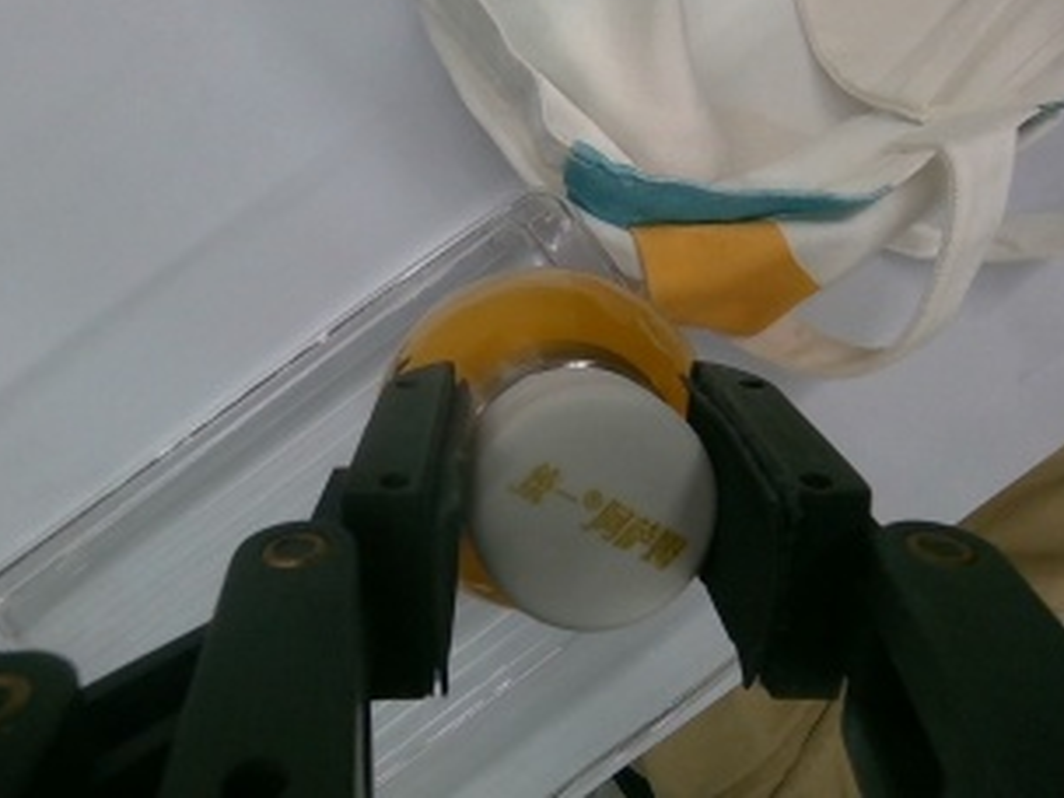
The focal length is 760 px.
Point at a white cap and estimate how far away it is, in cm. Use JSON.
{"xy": [596, 495], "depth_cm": 9.0}
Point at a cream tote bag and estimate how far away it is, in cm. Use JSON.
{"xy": [775, 110], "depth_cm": 29.5}
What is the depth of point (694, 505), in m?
0.092
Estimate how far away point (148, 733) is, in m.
0.064
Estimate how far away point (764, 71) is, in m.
0.294
